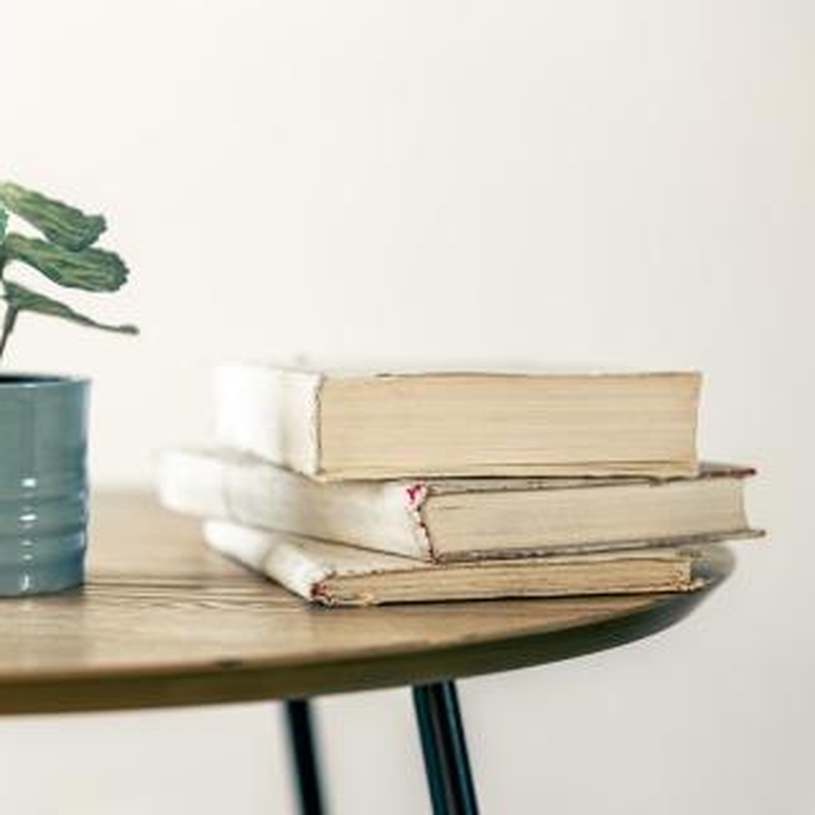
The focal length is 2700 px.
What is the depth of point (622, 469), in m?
1.038
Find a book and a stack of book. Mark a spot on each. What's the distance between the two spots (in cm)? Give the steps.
Book: at (459, 508), depth: about 100.7 cm
Stack of book: at (459, 485), depth: about 101.5 cm
Difference in the image plane: about 0.8 cm
Depth difference = 101.5 - 100.7 = 0.8 cm
Straight-line distance = sqrt(difference in the image plane^2 + depth difference^2) = sqrt(0.8^2 + 0.8^2) = 1.1 cm
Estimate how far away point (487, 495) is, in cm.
101.3
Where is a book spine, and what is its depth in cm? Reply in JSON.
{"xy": [296, 503], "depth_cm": 108.7}
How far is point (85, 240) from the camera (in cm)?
102.7
